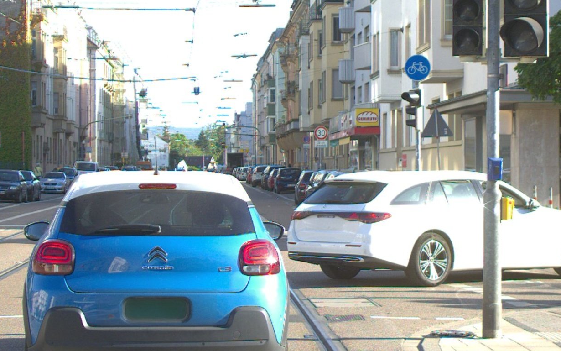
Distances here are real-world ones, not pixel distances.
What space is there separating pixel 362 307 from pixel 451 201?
331 cm

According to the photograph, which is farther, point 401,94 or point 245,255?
point 401,94

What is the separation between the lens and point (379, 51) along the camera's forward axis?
72.4 meters

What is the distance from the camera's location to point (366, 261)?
63.2 ft

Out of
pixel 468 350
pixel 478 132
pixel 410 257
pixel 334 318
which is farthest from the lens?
pixel 478 132

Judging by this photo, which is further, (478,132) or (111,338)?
(478,132)

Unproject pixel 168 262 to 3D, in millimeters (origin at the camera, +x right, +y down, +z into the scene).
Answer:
(-673, 519, 9346)

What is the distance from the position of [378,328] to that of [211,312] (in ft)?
19.5

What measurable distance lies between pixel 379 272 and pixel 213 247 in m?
11.0

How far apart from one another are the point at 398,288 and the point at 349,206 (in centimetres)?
124

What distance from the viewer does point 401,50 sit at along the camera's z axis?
63126 mm

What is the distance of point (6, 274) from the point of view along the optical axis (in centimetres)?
2243

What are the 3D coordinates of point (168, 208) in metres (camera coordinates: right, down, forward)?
(-0.68, 0.20, 9.59)

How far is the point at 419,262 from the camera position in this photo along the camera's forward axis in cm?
1974

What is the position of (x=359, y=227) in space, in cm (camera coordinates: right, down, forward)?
(99, 64, 1955)

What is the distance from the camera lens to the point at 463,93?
51.1m

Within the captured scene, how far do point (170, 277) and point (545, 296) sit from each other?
34.3ft

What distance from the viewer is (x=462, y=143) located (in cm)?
5058

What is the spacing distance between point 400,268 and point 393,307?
8.77 feet

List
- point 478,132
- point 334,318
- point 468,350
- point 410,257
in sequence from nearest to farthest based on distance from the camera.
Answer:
1. point 468,350
2. point 334,318
3. point 410,257
4. point 478,132

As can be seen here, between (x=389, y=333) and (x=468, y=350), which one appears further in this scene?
(x=389, y=333)

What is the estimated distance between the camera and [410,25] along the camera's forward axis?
63.1 m

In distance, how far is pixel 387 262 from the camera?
19476 millimetres
